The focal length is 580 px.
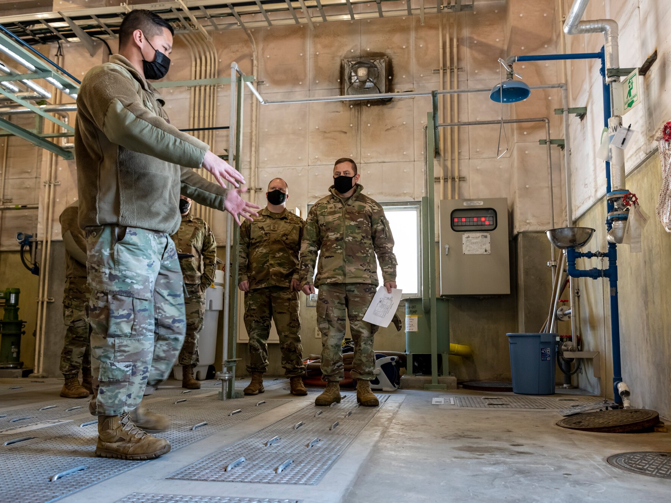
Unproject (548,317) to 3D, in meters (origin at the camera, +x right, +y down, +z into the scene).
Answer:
(1.95, 0.60, 5.25)

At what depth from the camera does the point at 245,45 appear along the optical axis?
7.15m

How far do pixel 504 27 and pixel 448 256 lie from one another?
279cm

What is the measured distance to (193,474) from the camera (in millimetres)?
1906

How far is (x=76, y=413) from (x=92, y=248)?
64.7 inches

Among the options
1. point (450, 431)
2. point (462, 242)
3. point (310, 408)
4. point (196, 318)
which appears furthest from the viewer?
point (462, 242)

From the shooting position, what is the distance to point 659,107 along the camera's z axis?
3274 mm

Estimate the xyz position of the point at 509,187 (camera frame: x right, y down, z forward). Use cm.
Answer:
(193, -70, 634)

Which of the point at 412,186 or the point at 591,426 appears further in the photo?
the point at 412,186

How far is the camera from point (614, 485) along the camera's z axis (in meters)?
1.83

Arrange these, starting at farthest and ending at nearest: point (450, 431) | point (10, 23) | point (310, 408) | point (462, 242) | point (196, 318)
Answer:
point (10, 23) → point (462, 242) → point (196, 318) → point (310, 408) → point (450, 431)

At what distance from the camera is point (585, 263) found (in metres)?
4.93

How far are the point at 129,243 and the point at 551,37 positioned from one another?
17.6 feet

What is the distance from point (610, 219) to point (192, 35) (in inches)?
220

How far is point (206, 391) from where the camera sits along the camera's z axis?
4.85 m

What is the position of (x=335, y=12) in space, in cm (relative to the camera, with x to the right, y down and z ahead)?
(1, -290, 699)

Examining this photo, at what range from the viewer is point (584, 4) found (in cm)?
373

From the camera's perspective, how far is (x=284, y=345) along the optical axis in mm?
4622

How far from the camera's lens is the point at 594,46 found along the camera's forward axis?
4744 mm

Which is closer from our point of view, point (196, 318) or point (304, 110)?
point (196, 318)

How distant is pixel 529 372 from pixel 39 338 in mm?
5684

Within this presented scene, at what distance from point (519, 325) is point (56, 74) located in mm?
5135

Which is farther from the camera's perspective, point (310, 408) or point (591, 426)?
point (310, 408)
